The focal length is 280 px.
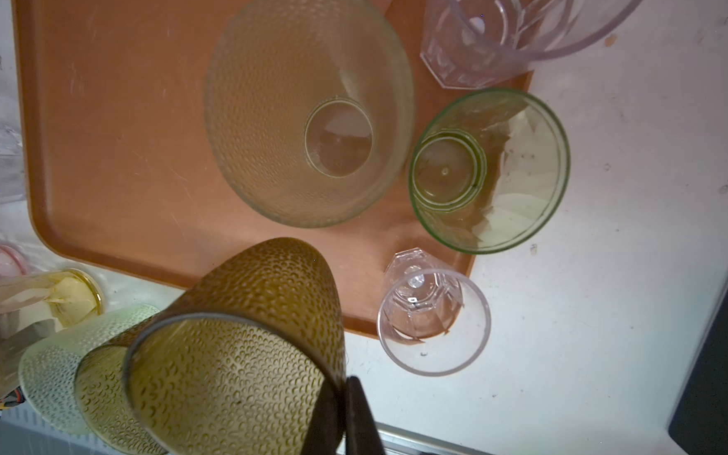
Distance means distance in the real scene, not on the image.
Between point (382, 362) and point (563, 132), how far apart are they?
0.679 ft

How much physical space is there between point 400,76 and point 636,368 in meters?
0.297

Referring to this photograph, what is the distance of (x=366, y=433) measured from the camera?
0.067 m

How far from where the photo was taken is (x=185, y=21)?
0.648ft

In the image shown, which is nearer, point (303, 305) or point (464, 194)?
point (303, 305)

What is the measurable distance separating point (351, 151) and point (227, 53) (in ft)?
0.398

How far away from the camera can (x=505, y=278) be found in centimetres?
23.4

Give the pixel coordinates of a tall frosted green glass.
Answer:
(299, 107)

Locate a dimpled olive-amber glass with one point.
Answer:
(235,374)

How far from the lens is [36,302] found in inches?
7.61

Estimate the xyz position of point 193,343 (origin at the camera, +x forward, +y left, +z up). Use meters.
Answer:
(0.107, 0.070, -0.044)

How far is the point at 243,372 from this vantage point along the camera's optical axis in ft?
0.401

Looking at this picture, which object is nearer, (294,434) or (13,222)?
(294,434)

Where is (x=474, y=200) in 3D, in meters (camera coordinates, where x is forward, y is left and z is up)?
(0.211, -0.078, 0.018)

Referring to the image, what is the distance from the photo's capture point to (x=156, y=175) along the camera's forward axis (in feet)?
0.721

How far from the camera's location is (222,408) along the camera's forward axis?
4.24 inches

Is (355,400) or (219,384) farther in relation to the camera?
(219,384)

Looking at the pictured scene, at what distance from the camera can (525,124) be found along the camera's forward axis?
5.90 inches

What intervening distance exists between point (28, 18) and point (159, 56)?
0.359ft
